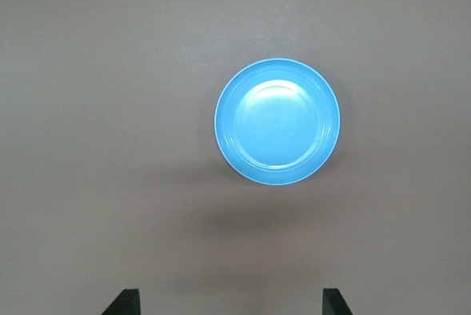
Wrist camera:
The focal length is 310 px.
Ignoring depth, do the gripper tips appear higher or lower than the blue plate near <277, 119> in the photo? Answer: lower
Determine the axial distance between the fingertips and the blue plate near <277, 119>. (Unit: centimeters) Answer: 35.3 centimeters
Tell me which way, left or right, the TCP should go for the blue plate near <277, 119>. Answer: right
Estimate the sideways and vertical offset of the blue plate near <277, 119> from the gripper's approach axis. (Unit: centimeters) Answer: right: 5.0 centimeters, up: 12.8 centimeters
